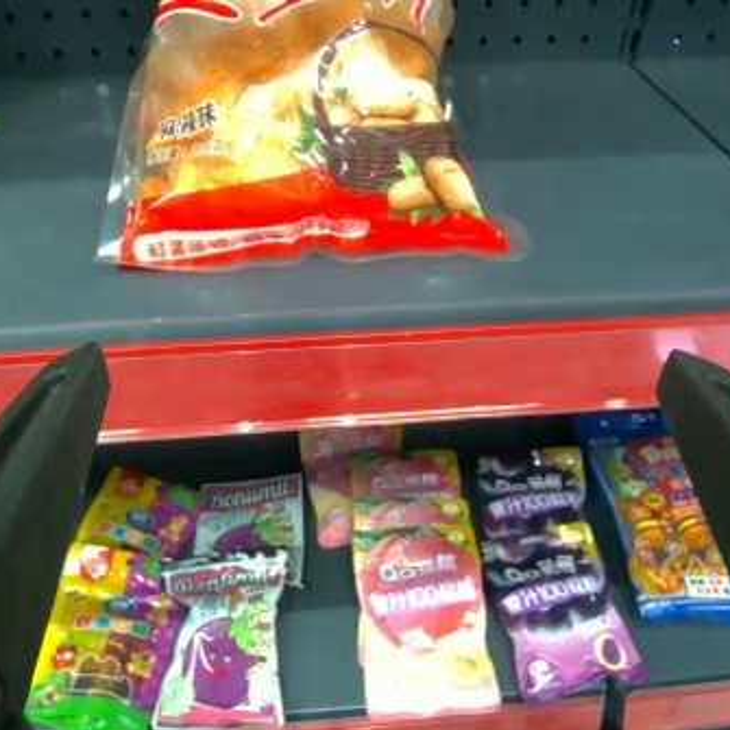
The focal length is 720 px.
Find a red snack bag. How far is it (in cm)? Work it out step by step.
Position in the image: (288, 153)
Edge pixels: (123, 135), (452, 135)
Size in the image = 452 - 123 = 329 px
True size ~ 15.1 cm
Distance from the camera = focal length * true size / size in the image = 720 * 15.1 / 329 = 33.0 cm
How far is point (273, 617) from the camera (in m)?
0.624
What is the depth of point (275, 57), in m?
0.316
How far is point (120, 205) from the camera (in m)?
0.335
